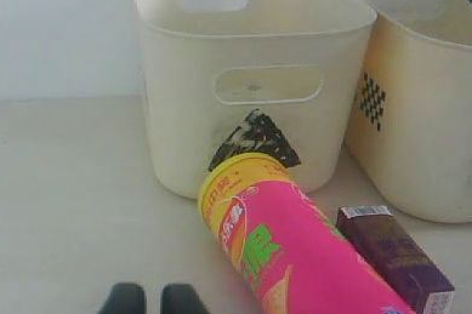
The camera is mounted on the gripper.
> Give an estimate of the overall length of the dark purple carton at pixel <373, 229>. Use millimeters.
84
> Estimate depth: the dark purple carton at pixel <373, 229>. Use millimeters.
358
